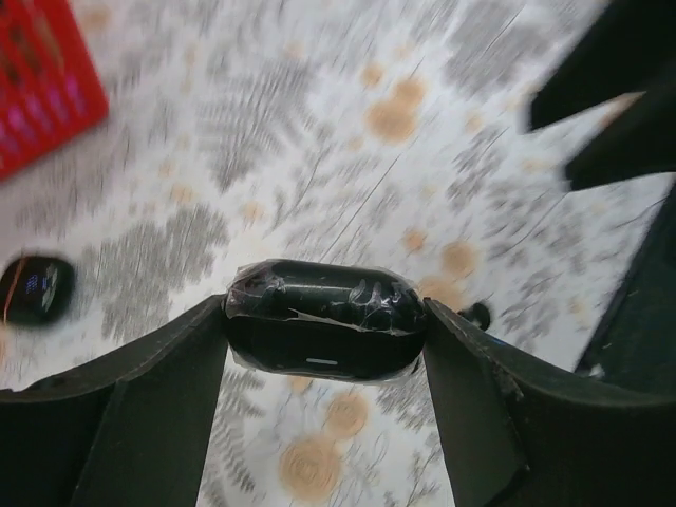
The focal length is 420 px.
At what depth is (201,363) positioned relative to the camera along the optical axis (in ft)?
0.384

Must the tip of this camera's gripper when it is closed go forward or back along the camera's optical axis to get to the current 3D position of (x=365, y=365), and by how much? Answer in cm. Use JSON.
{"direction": "back", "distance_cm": 2.2}

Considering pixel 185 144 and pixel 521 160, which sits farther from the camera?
pixel 521 160

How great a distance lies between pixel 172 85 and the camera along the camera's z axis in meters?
0.374

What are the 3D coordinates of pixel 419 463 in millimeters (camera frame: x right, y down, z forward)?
(60, 137, 274)

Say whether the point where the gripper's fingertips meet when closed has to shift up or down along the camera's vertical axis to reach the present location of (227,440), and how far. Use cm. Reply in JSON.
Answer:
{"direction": "down", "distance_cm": 10.2}

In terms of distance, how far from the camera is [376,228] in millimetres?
336

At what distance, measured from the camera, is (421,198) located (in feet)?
1.149

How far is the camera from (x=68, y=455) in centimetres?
5.9

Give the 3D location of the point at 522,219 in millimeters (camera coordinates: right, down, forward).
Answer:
(164, -32, 350)

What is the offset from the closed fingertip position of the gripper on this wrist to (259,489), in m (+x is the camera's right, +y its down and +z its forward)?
(-0.043, 0.129, 0.111)

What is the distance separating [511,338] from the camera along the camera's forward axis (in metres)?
0.311

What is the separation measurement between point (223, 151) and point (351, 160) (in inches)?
4.30

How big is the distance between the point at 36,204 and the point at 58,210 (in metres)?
0.019

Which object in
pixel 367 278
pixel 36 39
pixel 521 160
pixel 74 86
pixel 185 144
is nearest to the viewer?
pixel 367 278

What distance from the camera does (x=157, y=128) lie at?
0.355 metres

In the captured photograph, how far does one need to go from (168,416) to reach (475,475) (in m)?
0.072

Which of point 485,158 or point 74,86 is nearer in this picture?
point 74,86

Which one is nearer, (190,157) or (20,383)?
(20,383)

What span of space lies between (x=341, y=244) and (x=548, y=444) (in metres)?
0.269

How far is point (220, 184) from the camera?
0.340 meters

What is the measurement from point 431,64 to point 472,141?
3.72 inches

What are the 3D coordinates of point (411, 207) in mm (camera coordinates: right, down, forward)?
(68, -41, 346)

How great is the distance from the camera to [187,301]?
0.990 feet

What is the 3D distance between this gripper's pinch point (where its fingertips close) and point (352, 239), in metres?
0.185

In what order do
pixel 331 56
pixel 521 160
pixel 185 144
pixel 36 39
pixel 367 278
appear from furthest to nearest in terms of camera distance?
pixel 331 56, pixel 521 160, pixel 185 144, pixel 36 39, pixel 367 278

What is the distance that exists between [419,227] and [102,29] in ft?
1.161
